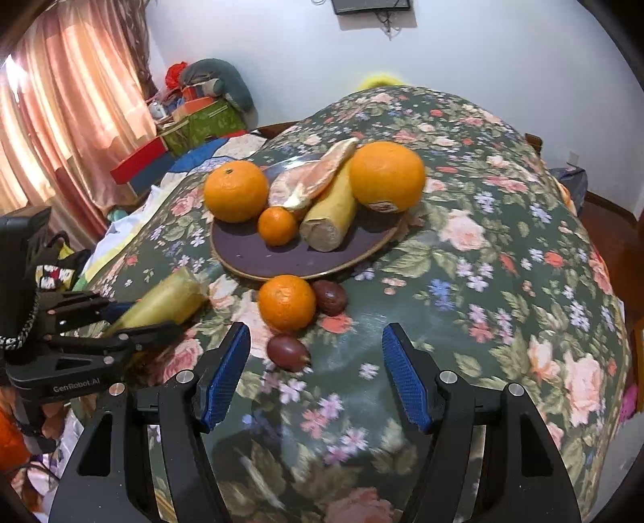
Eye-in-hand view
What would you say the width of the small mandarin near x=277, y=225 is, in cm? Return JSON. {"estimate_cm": 3}
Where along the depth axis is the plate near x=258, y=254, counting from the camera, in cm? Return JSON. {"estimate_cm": 21}
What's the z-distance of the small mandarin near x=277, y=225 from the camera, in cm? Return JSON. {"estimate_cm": 20}
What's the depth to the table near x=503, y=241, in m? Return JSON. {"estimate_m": 0.17}
